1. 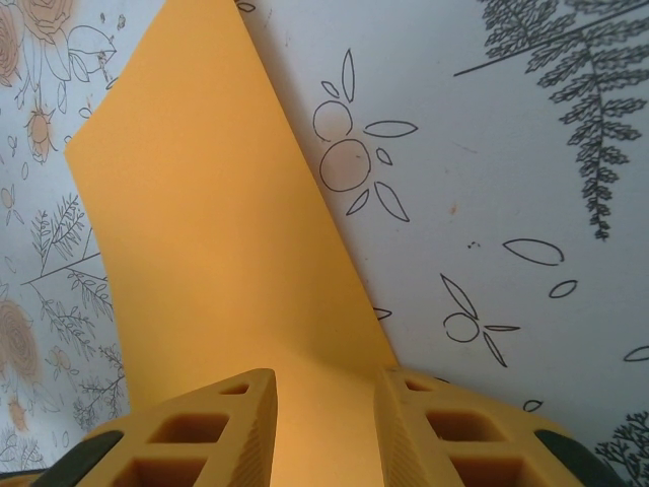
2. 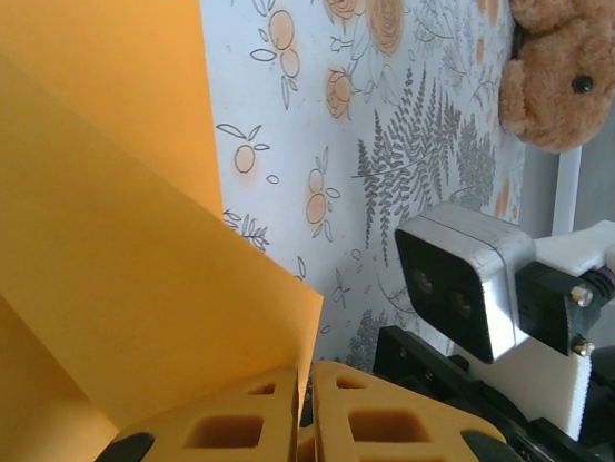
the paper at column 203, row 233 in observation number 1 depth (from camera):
11 cm
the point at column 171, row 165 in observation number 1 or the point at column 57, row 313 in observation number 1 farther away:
the point at column 57, row 313 in observation number 1
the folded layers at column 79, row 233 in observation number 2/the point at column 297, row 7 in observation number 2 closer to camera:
the folded layers at column 79, row 233 in observation number 2
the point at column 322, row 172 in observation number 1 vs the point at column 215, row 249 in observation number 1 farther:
the point at column 215, row 249 in observation number 1
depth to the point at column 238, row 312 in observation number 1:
11 cm
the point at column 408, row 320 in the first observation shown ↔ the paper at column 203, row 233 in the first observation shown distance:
6 cm
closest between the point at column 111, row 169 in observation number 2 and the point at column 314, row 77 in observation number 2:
the point at column 111, row 169 in observation number 2
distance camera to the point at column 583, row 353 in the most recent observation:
13 cm
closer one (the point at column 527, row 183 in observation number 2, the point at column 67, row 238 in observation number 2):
the point at column 67, row 238 in observation number 2
